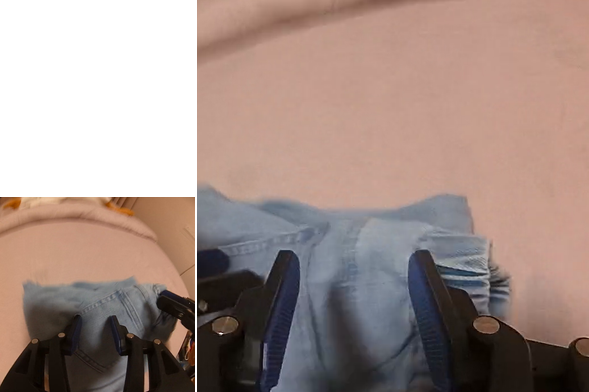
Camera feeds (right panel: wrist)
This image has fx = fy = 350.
the spot at pixel [278, 131] or the spot at pixel [538, 166] farther away: The spot at pixel [278, 131].
farther object (the spot at pixel [399, 96] | the spot at pixel [455, 148]): The spot at pixel [399, 96].
closest between the spot at pixel [392, 377] and the spot at pixel [287, 25]: The spot at pixel [392, 377].
the spot at pixel [278, 131] / the spot at pixel [538, 166] distance: 24 cm.
dist the spot at pixel [399, 96] to the spot at pixel [455, 148]: 8 cm.
the spot at pixel [532, 144] distance to camera: 25 cm.
